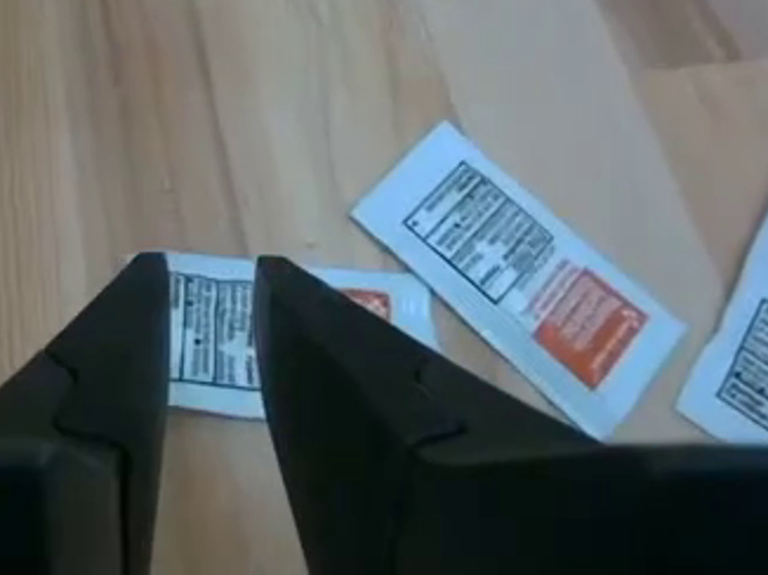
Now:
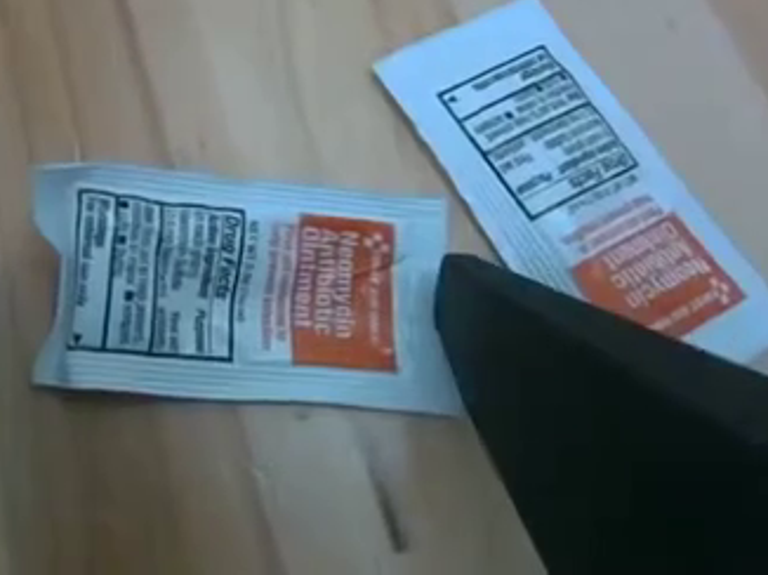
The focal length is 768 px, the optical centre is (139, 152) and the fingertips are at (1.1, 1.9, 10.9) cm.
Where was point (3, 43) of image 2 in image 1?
[116, 99]
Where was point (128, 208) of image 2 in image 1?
[193, 283]
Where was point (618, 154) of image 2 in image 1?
[538, 233]
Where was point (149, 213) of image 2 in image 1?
[208, 286]
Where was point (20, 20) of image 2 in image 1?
[128, 82]
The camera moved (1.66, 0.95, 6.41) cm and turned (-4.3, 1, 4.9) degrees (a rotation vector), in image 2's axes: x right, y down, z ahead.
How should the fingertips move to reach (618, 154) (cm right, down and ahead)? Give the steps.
In image 1: (538, 233)
Lens distortion: small
Corrected for the turn = (538, 233) rotated by (4.3, -1, -4.9) degrees = (523, 141)
Disparity in x = 523 - 618 = -95 px
Pixels from centre = 523 - 139 = 384 px
Depth = (focal length × move right - pixels from centre × move ahead) / disparity = (768 × 1.66 - 384 × 6.41) / (-95) = (1274.88 - 2461.44) / (-95) = -1186.56 / (-95) = 12.5 cm
Right of the camera = (x - centre x) × depth / focal length = (618 - 139) × 12.5 / 768 = 7.8 cm
Down from the camera = (y - centre y) × depth / focal length = (154 - 152) × 12.5 / 768 = 0.0 cm
Offset = (right, down, depth) - fingertips = (7.8, 0.0, 12.5) - (1.1, 1.9, 10.9) = (6.7, -1.9, 1.6) cm
If I closed now, would that point be between the fingertips? no
